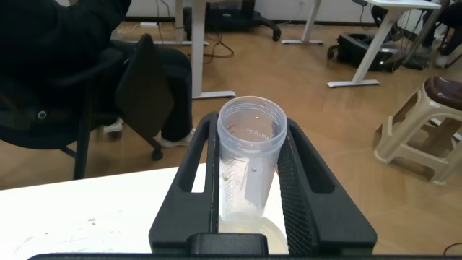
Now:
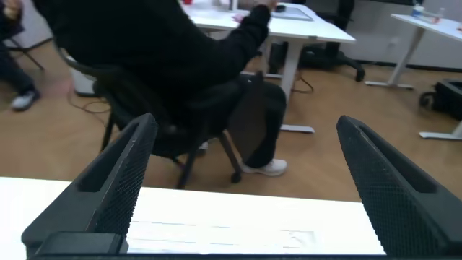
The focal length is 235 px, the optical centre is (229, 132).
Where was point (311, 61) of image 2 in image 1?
[228, 23]
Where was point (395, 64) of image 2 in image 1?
[306, 21]
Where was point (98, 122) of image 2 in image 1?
out of view
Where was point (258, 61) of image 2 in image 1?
[172, 28]
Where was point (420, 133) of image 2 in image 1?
[328, 83]
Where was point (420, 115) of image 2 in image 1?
[328, 67]
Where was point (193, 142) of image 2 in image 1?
[78, 126]
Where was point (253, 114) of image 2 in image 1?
[150, 84]
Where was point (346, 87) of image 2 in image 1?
[264, 48]
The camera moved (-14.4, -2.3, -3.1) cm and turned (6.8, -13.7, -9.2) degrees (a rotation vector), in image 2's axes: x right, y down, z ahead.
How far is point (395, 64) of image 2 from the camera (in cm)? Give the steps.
In image 1: (306, 21)
Lens distortion: small
Corrected for the turn = (306, 21) rotated by (-6.8, 13.7, 9.2) degrees = (386, 61)
Parallax in x = 386 - 395 = -9 px, too small to triangulate
Depth: about 309.4 cm
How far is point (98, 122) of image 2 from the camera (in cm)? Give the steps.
In image 1: out of view, so can't triangulate
Depth: about 165.6 cm
